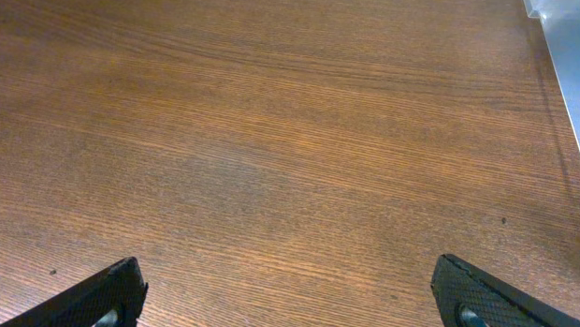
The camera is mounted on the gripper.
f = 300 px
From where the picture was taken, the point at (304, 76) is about 29.0cm away.
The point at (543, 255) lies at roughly 20.5cm from the camera.
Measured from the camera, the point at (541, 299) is 19.3cm away.
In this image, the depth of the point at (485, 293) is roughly 7.1cm.
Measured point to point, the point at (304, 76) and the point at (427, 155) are 13.2cm apart.
